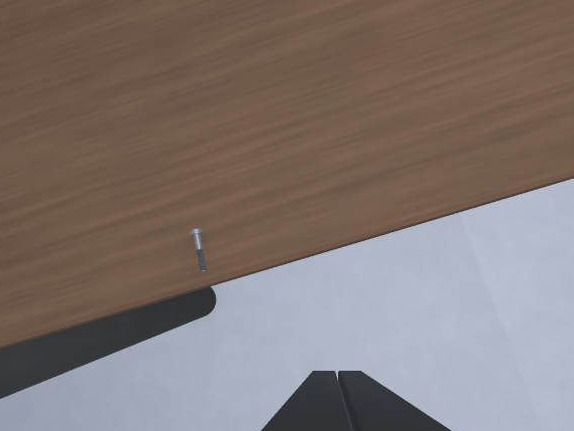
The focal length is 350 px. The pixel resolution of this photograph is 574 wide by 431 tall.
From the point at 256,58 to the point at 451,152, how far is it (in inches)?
3.89

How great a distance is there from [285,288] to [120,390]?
0.520 m

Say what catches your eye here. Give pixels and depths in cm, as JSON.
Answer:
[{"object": "bolt", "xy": [199, 247], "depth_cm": 15.3}]

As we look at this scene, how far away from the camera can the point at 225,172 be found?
0.529ft

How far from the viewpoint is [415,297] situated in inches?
35.79

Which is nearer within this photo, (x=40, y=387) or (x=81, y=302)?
(x=81, y=302)

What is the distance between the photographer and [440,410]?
865mm

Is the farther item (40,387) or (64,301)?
(40,387)

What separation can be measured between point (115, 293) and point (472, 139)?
0.560ft

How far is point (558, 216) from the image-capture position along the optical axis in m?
0.908

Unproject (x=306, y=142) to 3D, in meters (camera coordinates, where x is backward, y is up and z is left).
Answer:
(-0.160, 0.033, -0.009)

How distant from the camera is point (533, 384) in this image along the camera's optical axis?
855mm

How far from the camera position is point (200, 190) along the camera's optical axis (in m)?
0.161

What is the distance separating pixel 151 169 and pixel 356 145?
9.6 centimetres

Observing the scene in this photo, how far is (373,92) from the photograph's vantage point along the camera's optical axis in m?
0.161

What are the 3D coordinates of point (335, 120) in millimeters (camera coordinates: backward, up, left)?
(-160, 43, -22)

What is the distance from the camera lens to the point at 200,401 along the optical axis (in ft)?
3.013
